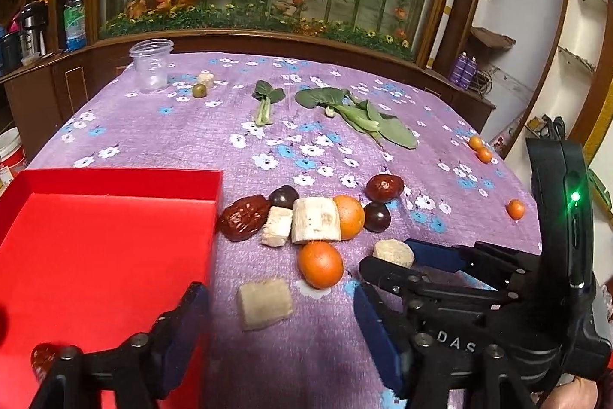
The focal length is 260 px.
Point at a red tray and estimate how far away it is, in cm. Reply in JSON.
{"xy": [79, 257], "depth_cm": 16.2}
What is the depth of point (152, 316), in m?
0.148
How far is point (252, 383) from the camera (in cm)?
13.2
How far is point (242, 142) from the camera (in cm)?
29.3
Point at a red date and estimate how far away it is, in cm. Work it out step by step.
Location: (243, 219)
Edges: (234, 201), (255, 232)
Size in pixels = sqrt((255 - 234)^2 + (232 - 201)^2) = 37 px
Actual size: about 2.9 cm
Distance = focal length * actual size / size in pixels = 260 * 2.9 / 37 = 20.4 cm
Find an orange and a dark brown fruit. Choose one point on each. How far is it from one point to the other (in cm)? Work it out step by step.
Orange: at (319, 261), depth: about 16.6 cm
Dark brown fruit: at (376, 213), depth: about 22.3 cm
Difference in the image plane: about 6.8 cm
Depth difference = 22.3 - 16.6 = 5.7 cm
Straight-line distance = sqrt(difference in the image plane^2 + depth difference^2) = sqrt(6.8^2 + 5.7^2) = 8.9 cm
